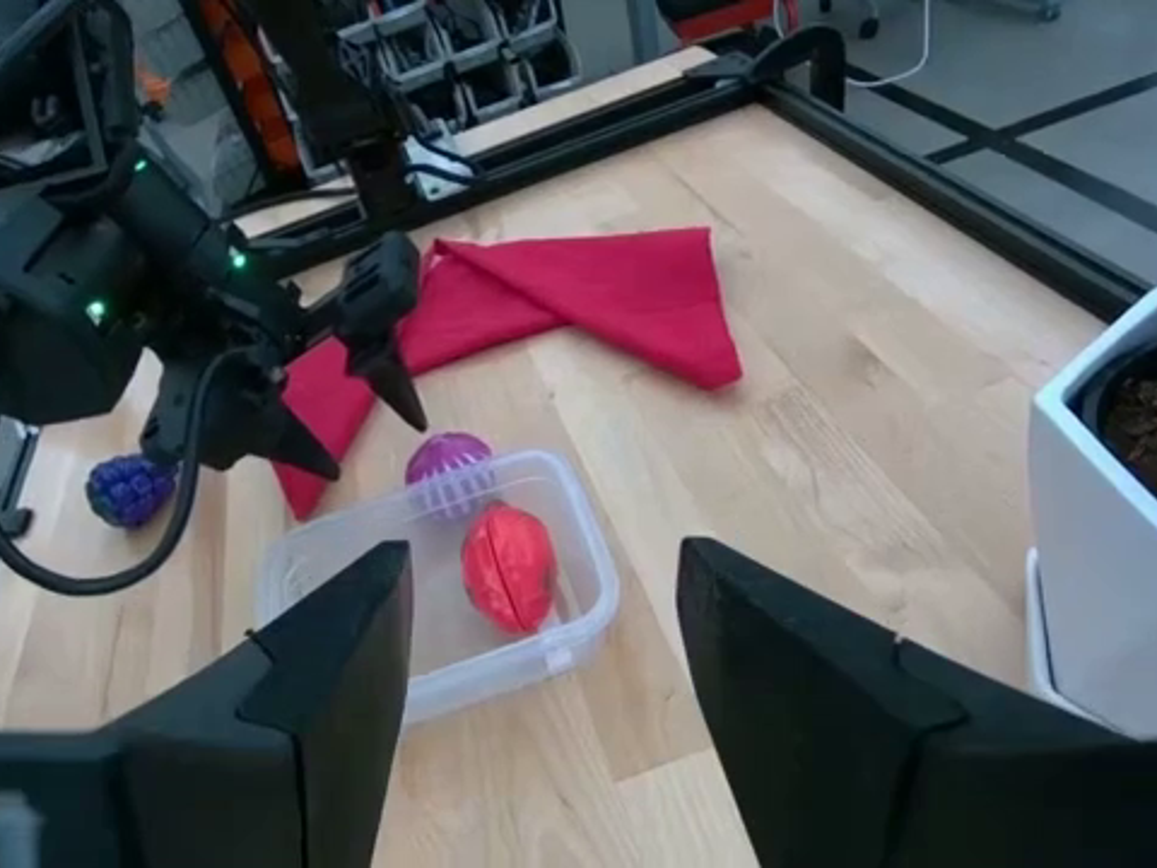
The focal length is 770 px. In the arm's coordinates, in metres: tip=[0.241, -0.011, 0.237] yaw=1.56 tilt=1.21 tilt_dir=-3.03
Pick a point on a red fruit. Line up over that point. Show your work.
Red fruit: at (504, 553)
Where the gripper would land: below the image
Offset right in the image ≈ -0.058 m
Offset up in the image ≈ 0.174 m
Image right, in the arm's axes = (cos(yaw), sin(yaw)) = (cos(1.56), sin(1.56)) = (0.011, 1.000)
Image up, in the arm's axes = (-sin(yaw), cos(yaw)) = (-1.000, 0.011)
Move = offset right · image right + offset up · image up = -0.058 · (0.011, 1.000) + 0.174 · (-1.000, 0.011) = (-0.175, -0.056) m
Target = tip + move = (0.241, -0.011) + (-0.175, -0.056) = (0.066, -0.067) m
Distance to move = √((-0.175)² + (-0.056)²) = 0.184 m
Lined up before the move (within 0.02 m)? 0.184 ≥ 0.02, so no
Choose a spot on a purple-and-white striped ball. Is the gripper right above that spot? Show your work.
Purple-and-white striped ball: at (451, 483)
Where the gripper would land: below the image
Offset right in the image ≈ -0.086 m
Offset up in the image ≈ 0.228 m
Image right, in the arm's axes = (cos(yaw), sin(yaw)) = (cos(1.56), sin(1.56)) = (0.011, 1.000)
Image up, in the arm's axes = (-sin(yaw), cos(yaw)) = (-1.000, 0.011)
Move = offset right · image right + offset up · image up = -0.086 · (0.011, 1.000) + 0.228 · (-1.000, 0.011) = (-0.229, -0.083) m
Target = tip + move = (0.241, -0.011) + (-0.229, -0.083) = (0.012, -0.094) m
Distance to move = √((-0.229)² + (-0.083)²) = 0.244 m
Lined up (within 0.02 m)? 0.244 ≥ 0.02, so no
